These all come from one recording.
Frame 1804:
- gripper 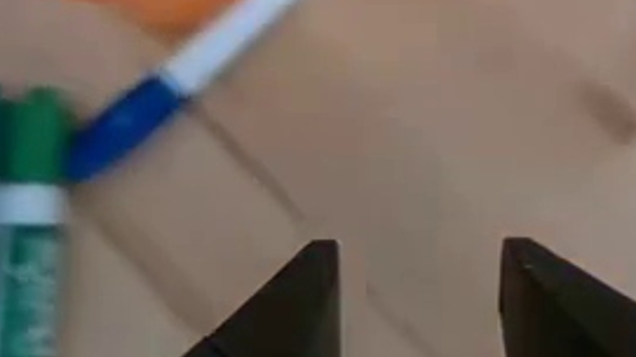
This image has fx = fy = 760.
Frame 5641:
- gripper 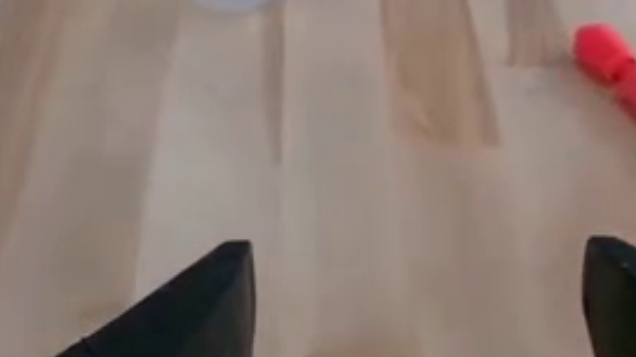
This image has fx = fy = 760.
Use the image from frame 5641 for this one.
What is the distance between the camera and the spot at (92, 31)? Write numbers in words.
thirty-three centimetres
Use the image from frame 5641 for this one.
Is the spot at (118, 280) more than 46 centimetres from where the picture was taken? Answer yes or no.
no
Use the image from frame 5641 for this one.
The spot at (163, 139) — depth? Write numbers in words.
twenty-nine centimetres
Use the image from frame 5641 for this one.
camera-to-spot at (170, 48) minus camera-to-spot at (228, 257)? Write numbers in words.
twenty-two centimetres
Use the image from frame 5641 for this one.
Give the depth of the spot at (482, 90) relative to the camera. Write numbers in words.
thirty-two centimetres
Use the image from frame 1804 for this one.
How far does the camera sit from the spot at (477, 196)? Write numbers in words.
twenty-one centimetres
